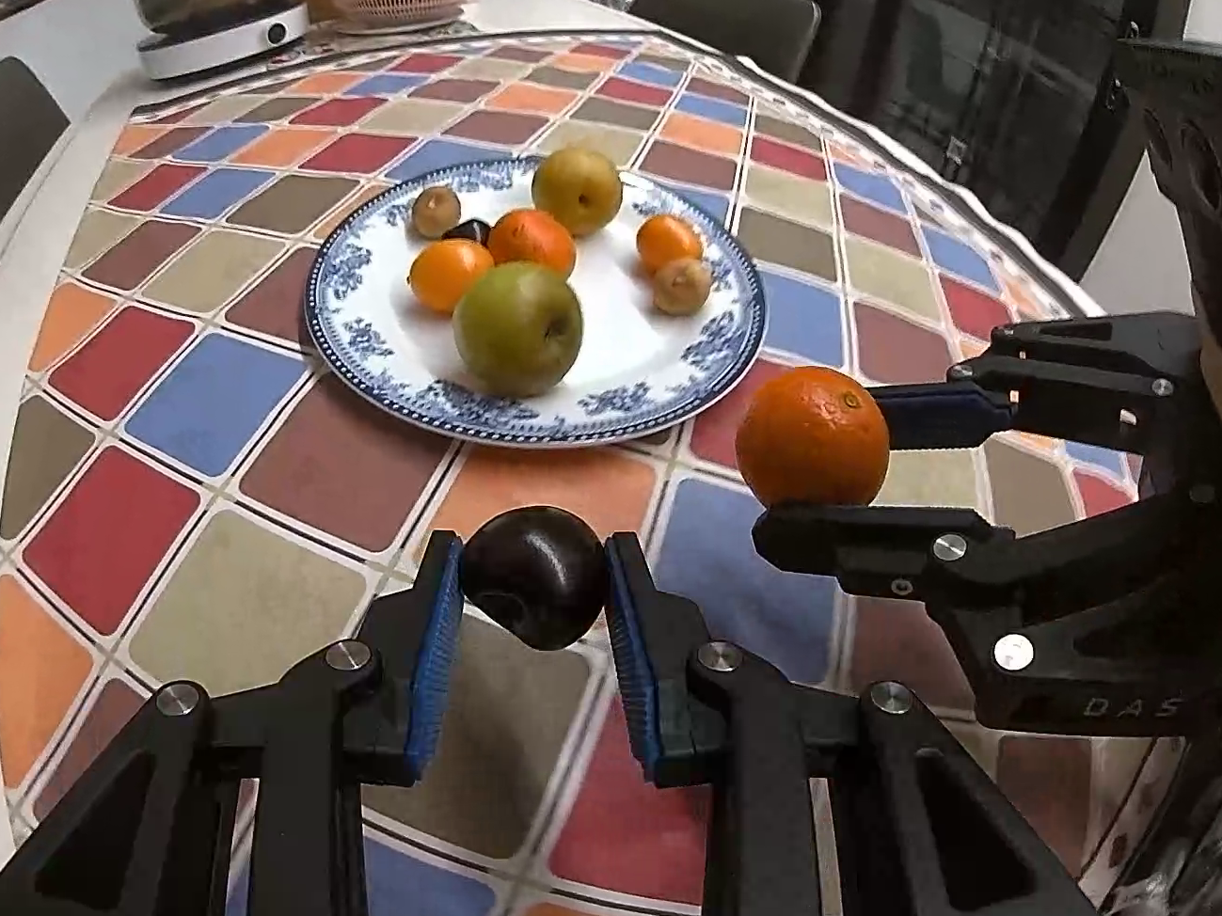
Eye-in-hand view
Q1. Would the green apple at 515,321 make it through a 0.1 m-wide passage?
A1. Yes.

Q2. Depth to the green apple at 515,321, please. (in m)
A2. I'd say 0.197 m.

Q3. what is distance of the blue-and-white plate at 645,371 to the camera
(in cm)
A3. 23.1 cm, roughly.

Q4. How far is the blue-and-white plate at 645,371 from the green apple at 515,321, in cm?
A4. Roughly 6.4 cm.

